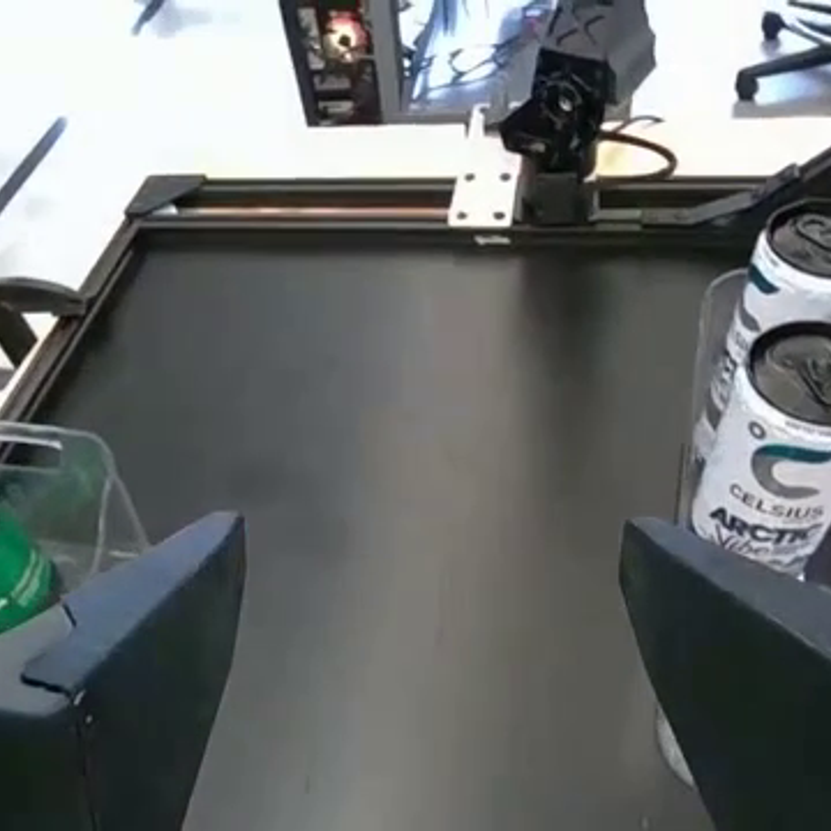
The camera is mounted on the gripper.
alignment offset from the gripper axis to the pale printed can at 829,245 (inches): right by 7.6, up by 0.7
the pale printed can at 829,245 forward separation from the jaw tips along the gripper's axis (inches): 9.4
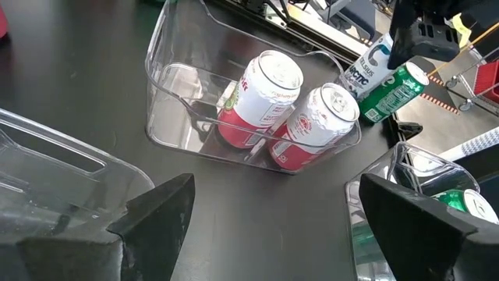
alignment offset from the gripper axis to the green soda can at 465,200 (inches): right by 9.4, down by 4.5
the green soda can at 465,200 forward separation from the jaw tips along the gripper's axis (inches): 6.2
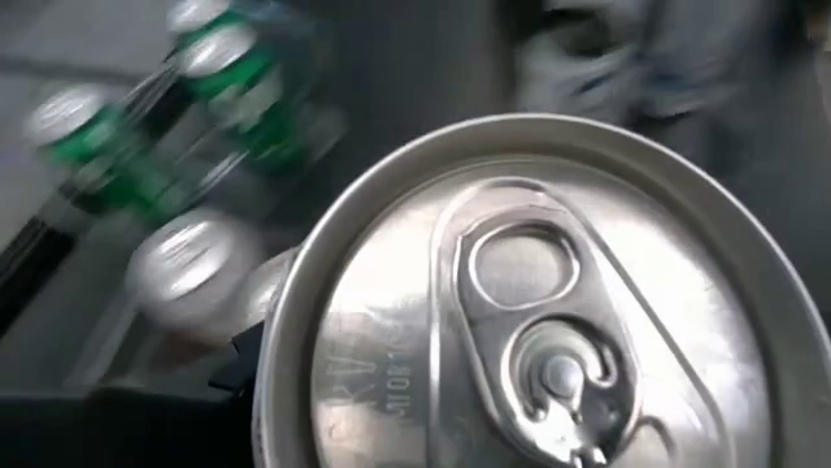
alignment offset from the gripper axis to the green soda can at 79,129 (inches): left by 11.2, up by 0.9
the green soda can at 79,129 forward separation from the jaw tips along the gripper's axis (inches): 9.7
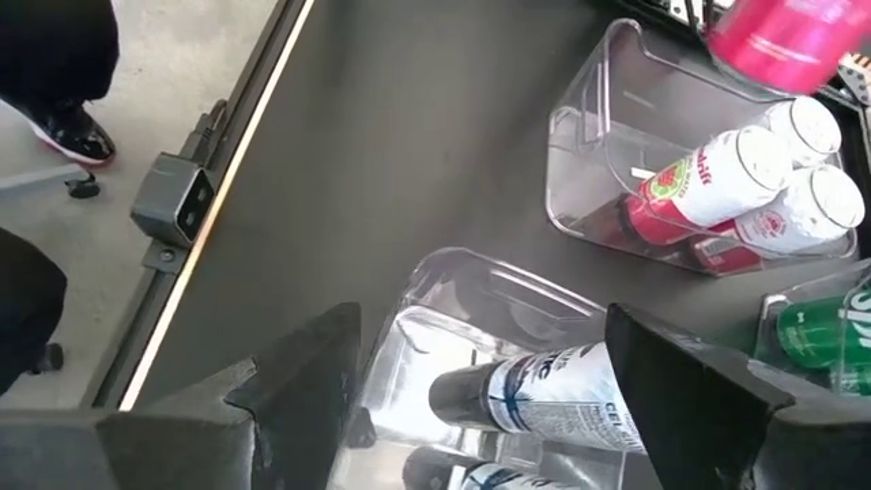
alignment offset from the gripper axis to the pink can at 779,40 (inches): right by 6.4, up by 3.0
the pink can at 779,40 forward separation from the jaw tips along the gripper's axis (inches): 5.9
